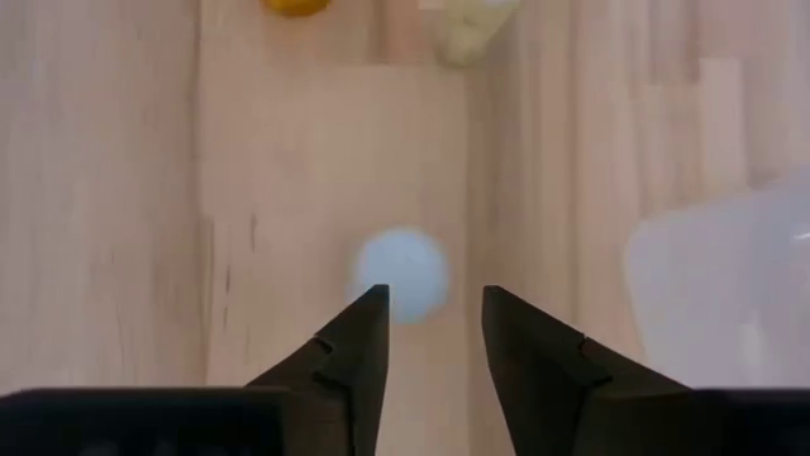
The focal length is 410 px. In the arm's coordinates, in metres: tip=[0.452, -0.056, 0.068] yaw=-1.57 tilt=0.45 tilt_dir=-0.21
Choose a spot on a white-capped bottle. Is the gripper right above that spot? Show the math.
White-capped bottle: pixel (401, 274)
Going straight down, the gripper lands at: (412, 286)
Gap right in the image ≈ -0.005 m
Gap up in the image ≈ 0.005 m
Image right, in the arm's axes = (cos(yaw), sin(yaw)) = (cos(-1.57), sin(-1.57)) = (0.001, -1.000)
Image up, in the arm's axes = (-sin(yaw), cos(yaw)) = (1.000, 0.001)
Move = gap right * image right + gap up * image up = -0.005 * (0.001, -1.000) + 0.005 * (1.000, 0.001) = (0.005, 0.005) m
Target = tip + move = (0.452, -0.056) + (0.005, 0.005) = (0.457, -0.051) m
Length of the move = sqrt(0.005^2 + 0.005^2) = 0.007 m
Lined up (within 0.02 m)? 0.007 < 0.02, so yes
